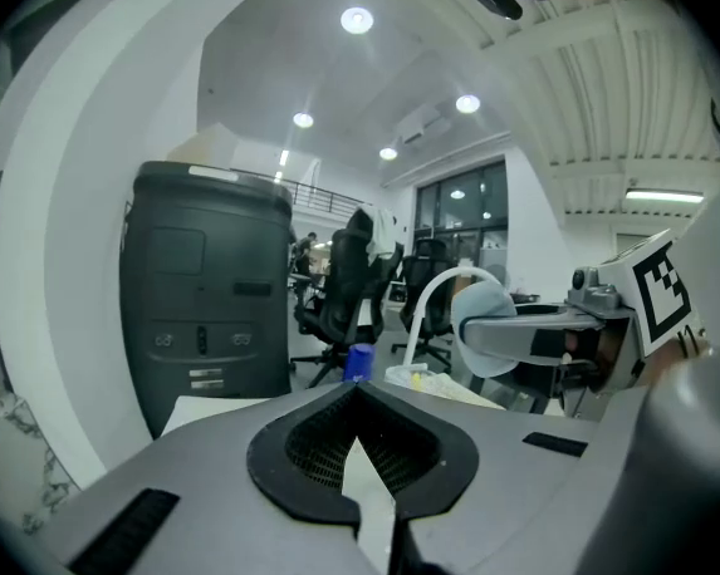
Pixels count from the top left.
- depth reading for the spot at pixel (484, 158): 3.99 m.
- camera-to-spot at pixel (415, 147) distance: 4.81 m.
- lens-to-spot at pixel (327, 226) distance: 5.99 m.
